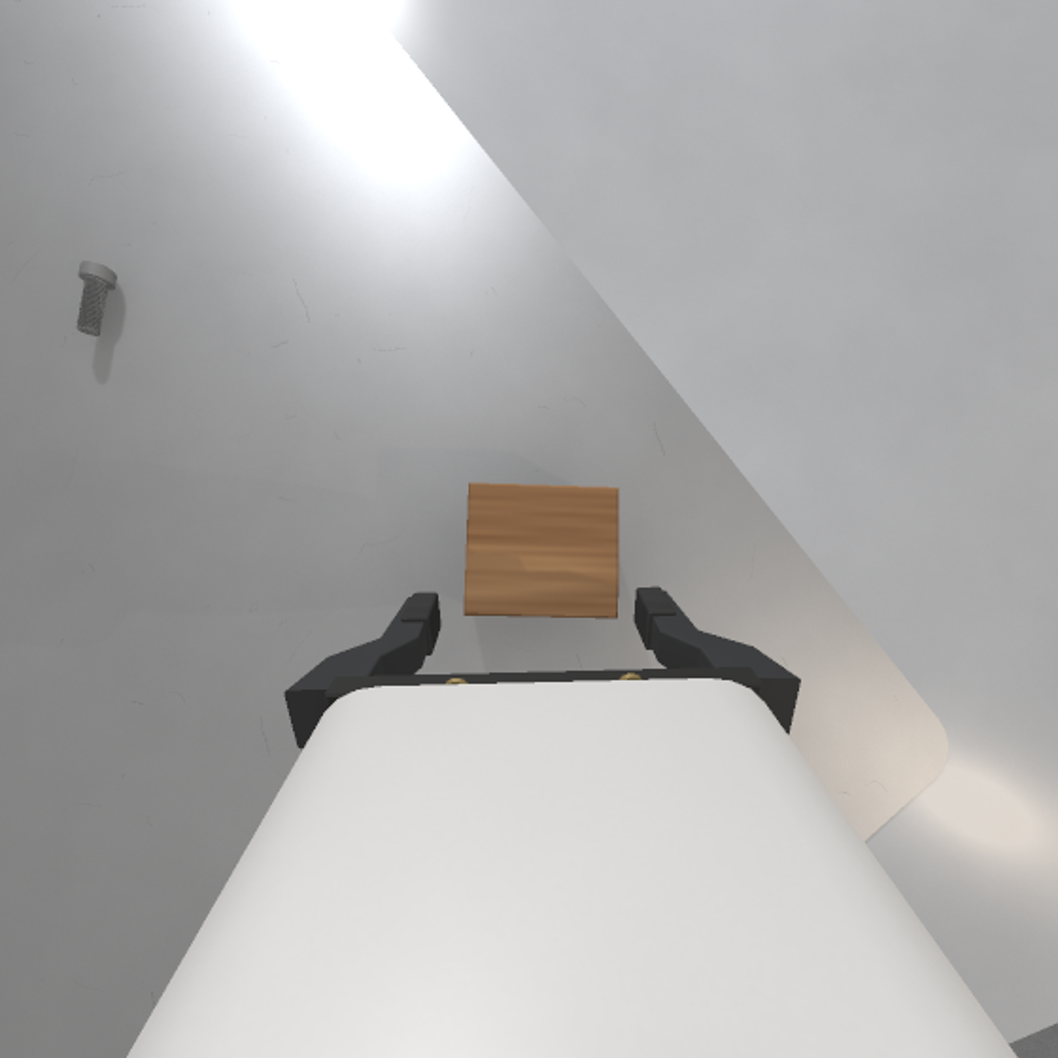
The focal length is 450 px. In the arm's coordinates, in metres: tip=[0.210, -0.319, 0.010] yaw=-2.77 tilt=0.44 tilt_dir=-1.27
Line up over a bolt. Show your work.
Bolt: pixel (93, 295)
Spot straight below the gripper: (534, 604)
Offset right in the image ~ -0.147 m
Offset up in the image ~ 0.107 m
Image right, in the arm's axes = (cos(yaw), sin(yaw)) = (cos(-2.77), sin(-2.77)) = (-0.932, -0.363)
Image up, in the arm's axes = (-sin(yaw), cos(yaw)) = (0.363, -0.932)
Move = offset right * image right + offset up * image up = -0.147 * (-0.932, -0.363) + 0.107 * (0.363, -0.932) = (0.176, -0.046) m
Target = tip + move = (0.210, -0.319) + (0.176, -0.046) = (0.386, -0.365) m
Length of the move = sqrt(0.176**2 + (-0.046)**2) = 0.182 m
Lined up to begin with (within 0.02 m)? 0.182 >= 0.02, so no
